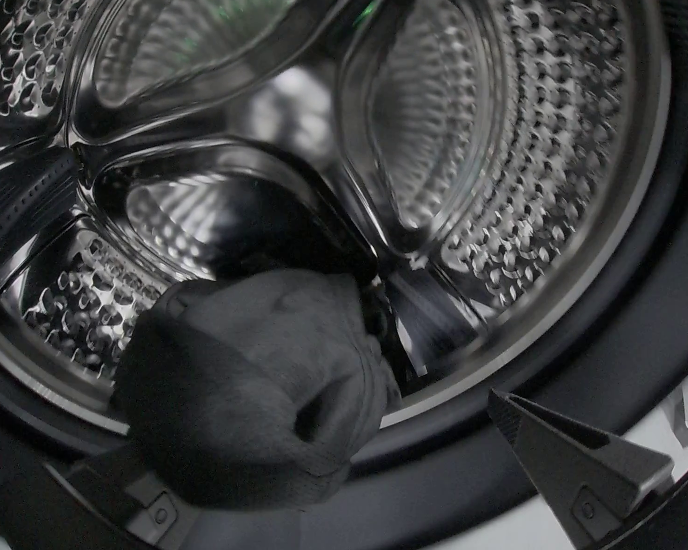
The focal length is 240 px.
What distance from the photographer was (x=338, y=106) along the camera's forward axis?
197mm

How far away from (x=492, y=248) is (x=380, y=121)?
0.639ft

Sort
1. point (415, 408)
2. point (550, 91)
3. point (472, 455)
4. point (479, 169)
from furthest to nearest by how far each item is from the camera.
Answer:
point (479, 169), point (550, 91), point (415, 408), point (472, 455)

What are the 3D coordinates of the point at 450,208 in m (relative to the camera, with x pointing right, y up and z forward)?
(0.155, 0.098, 0.325)

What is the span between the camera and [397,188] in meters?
0.27

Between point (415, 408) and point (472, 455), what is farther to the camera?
point (415, 408)

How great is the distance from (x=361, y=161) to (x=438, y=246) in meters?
0.17

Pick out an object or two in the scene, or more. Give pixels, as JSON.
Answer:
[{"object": "drum", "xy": [481, 152]}]

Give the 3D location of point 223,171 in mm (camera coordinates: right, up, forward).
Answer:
(-123, 104, 222)

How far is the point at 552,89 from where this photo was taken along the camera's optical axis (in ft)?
0.51

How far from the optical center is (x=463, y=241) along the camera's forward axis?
0.30 m

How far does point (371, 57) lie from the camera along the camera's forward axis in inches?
6.88

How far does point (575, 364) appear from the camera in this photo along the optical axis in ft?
0.28

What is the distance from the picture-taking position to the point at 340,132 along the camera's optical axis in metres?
0.21

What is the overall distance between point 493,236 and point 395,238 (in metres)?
0.13

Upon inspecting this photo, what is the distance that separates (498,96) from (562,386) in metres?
0.32

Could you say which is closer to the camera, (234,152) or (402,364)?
(402,364)

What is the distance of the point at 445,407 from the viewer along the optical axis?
12.1cm
